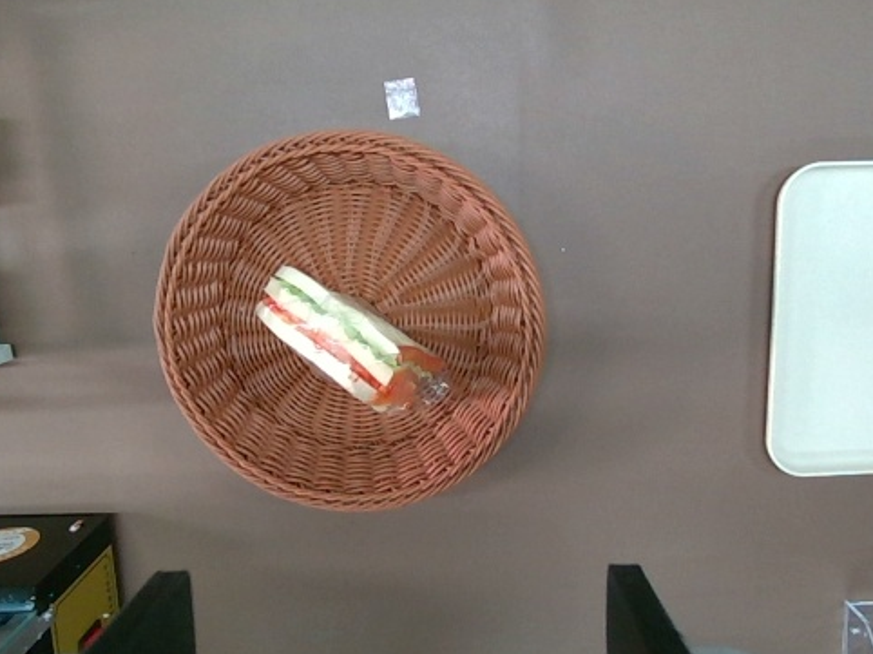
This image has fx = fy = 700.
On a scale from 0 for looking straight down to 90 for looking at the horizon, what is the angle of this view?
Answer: 11°
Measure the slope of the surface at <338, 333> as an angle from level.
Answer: 41°
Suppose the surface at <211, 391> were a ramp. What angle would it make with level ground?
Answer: 57°
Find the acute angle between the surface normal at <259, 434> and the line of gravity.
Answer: 55°
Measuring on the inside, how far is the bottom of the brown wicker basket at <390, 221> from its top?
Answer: 1.9 inches
